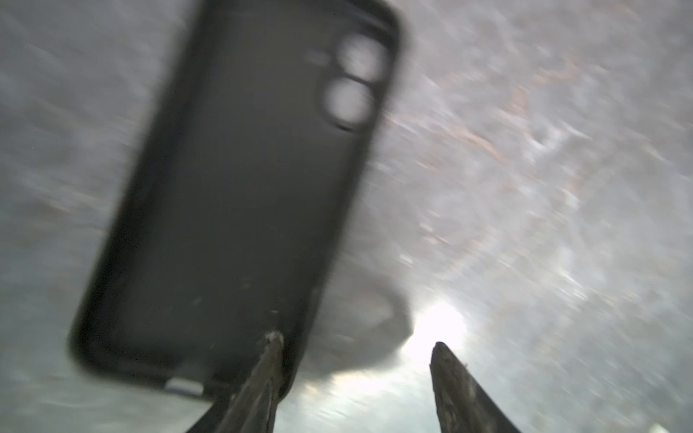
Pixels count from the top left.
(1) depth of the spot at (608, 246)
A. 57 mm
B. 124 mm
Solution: B
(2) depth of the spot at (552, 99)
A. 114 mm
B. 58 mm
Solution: A
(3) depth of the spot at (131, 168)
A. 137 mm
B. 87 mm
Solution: B
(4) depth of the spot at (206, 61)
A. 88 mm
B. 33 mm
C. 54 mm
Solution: A
